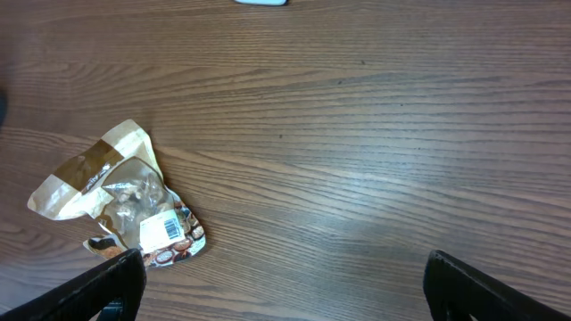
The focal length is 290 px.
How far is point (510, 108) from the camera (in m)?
0.292
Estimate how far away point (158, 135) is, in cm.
41.8
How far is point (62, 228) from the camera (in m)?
0.446
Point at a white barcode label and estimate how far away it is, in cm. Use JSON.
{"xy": [161, 233], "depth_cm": 34.9}
